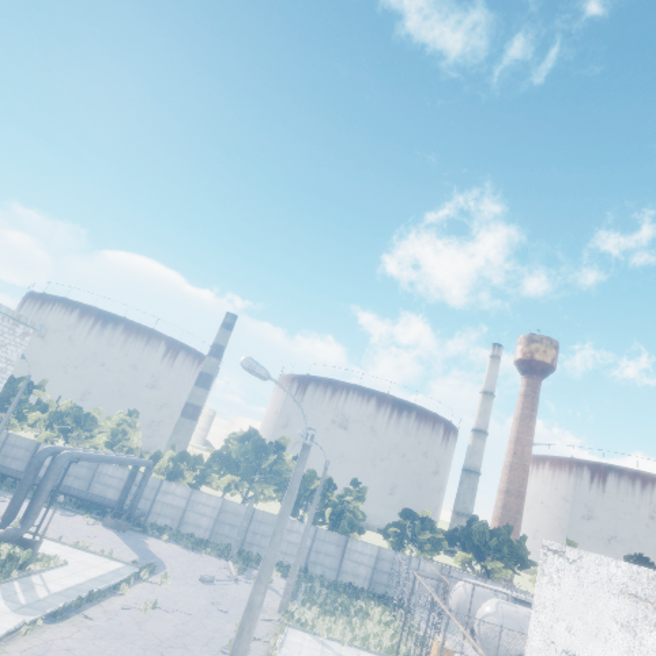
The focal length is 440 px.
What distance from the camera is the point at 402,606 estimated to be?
33.3 m

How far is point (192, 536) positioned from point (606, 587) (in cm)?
3847

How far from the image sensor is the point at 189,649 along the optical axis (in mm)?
17708

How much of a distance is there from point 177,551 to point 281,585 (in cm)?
801

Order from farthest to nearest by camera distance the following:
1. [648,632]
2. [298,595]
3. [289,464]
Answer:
1. [289,464]
2. [298,595]
3. [648,632]

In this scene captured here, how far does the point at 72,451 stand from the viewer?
25618 mm

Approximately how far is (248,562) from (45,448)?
55.9ft

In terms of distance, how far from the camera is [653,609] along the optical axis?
5.01 m

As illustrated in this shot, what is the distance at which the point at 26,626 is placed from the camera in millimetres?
15871

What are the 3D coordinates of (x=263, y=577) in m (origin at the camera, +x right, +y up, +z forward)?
(-1.46, -5.97, 10.18)

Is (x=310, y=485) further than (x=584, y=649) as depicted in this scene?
Yes

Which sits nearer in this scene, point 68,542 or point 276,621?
point 276,621

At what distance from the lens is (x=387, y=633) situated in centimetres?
2633

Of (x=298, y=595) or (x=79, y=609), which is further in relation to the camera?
(x=298, y=595)

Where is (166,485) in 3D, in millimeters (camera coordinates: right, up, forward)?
(-14125, -14392, 39954)

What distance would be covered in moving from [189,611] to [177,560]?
943 centimetres

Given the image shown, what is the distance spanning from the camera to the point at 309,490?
47730mm

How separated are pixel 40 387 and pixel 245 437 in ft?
73.5

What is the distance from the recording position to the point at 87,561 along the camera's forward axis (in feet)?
82.3

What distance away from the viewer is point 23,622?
53.8 feet

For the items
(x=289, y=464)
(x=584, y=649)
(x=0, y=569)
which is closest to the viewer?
(x=584, y=649)

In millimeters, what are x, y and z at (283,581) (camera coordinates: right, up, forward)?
(-3107, -19188, 32033)

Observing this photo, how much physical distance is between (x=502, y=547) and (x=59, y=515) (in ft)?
123
